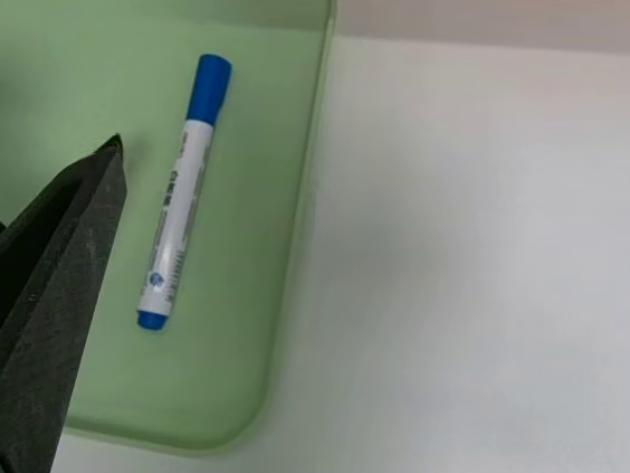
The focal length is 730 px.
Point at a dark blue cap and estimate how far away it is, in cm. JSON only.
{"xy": [212, 73], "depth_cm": 38.4}
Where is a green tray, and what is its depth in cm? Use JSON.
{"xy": [74, 26], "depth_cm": 42.4}
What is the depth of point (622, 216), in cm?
35.1
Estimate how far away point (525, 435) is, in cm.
32.8
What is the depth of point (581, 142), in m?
0.36
